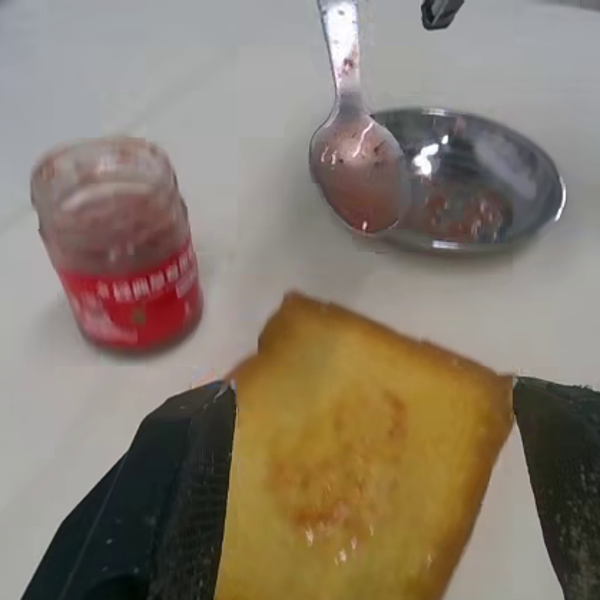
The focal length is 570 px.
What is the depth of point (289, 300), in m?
0.25
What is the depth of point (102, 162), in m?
0.22
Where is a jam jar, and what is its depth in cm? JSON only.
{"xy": [105, 194], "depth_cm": 20.9}
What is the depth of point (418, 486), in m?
0.20
